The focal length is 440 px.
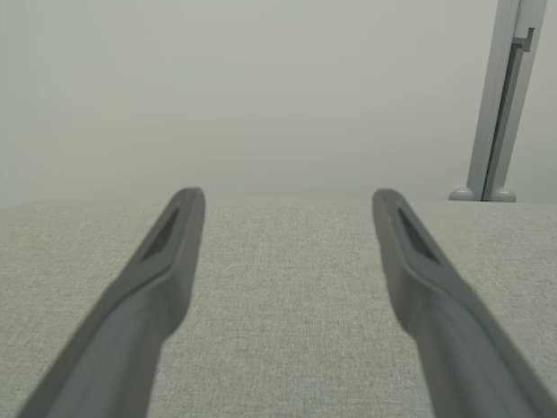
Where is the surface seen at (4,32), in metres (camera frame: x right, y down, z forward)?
(-0.458, -0.296, 0.724)

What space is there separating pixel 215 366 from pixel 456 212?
284 millimetres

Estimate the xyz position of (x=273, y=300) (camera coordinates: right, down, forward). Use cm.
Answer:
(-0.3, 6.4, 31.8)

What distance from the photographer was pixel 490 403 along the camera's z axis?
0.06 m

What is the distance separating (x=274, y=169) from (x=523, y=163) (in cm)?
42.8

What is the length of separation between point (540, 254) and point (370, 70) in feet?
1.37

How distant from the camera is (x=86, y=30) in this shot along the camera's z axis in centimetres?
70.3

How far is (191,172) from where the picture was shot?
806mm

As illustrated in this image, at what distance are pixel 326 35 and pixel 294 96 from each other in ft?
0.36

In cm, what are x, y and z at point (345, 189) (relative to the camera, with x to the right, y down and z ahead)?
(12.1, -3.6, 77.7)

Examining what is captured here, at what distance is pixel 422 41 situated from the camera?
64.2cm

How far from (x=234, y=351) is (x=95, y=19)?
2.065 feet

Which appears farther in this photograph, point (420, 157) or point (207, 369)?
point (420, 157)

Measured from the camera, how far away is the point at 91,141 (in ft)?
2.63

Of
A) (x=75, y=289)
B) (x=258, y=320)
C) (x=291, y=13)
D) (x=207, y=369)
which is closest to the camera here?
(x=207, y=369)

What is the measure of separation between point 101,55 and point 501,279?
683 mm

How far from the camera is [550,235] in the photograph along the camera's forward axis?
0.38m

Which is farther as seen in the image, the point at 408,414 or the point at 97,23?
the point at 97,23

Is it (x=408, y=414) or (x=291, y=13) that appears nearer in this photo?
(x=408, y=414)

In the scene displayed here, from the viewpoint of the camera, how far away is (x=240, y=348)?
0.28 metres

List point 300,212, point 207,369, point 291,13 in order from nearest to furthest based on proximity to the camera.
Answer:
point 207,369, point 300,212, point 291,13

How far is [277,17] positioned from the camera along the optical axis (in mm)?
653

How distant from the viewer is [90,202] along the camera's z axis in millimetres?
508
